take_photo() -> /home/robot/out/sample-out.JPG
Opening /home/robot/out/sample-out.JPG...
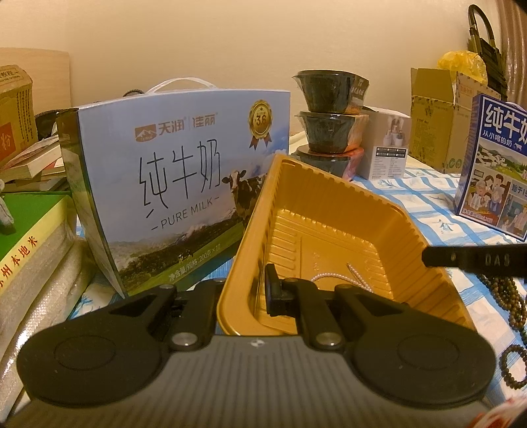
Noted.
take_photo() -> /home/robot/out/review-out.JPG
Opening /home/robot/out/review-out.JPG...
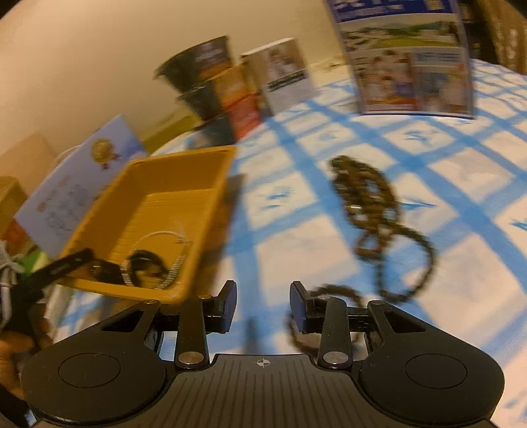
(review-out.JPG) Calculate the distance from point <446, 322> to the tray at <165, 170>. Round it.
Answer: 0.44m
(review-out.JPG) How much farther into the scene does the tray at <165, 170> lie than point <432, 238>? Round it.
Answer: 0.21m
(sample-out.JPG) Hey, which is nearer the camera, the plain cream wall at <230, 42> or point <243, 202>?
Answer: Point <243, 202>
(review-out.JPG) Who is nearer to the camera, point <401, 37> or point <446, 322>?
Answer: Point <446, 322>
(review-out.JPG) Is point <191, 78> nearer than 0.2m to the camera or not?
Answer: No
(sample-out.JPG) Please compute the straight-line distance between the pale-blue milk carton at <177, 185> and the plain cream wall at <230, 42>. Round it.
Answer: 0.99m
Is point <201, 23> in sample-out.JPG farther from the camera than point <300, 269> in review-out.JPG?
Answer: Yes
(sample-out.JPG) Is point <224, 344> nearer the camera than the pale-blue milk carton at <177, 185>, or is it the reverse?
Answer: Point <224, 344>
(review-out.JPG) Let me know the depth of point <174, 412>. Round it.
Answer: 0.04m
